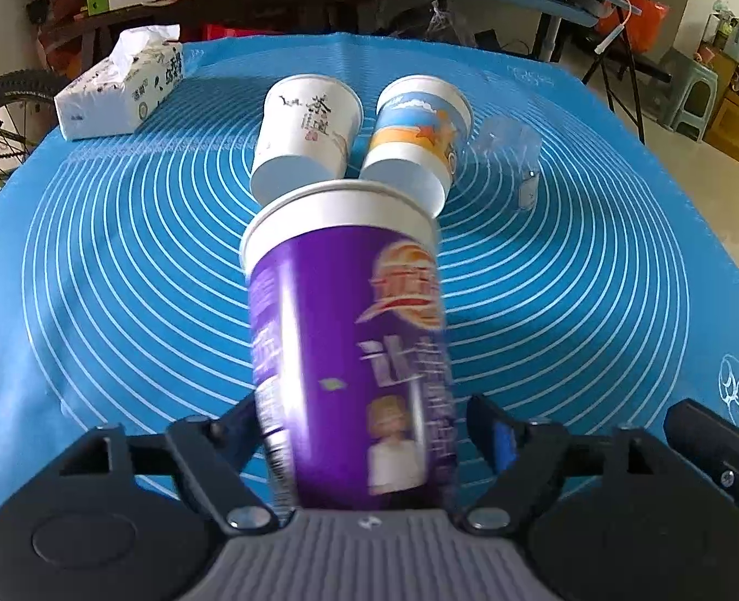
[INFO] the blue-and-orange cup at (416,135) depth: 20.8 centimetres
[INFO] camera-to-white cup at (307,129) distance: 20.3 centimetres
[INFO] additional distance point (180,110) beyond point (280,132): 11.8 centimetres
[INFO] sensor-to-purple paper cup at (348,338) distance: 10.9 centimetres
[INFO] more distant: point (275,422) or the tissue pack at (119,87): the tissue pack at (119,87)
